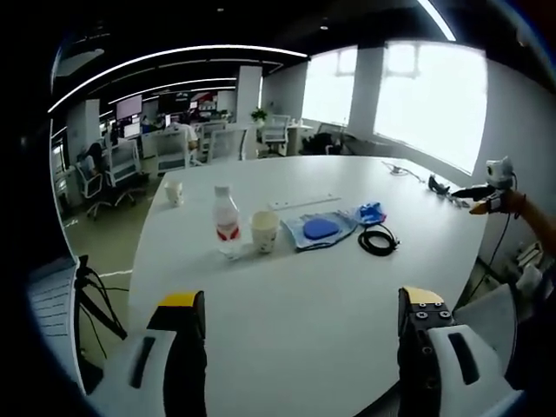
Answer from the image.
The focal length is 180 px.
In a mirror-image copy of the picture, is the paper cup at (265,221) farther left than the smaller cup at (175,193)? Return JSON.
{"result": "yes"}
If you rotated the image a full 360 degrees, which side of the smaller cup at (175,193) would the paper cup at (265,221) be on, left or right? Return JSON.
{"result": "right"}
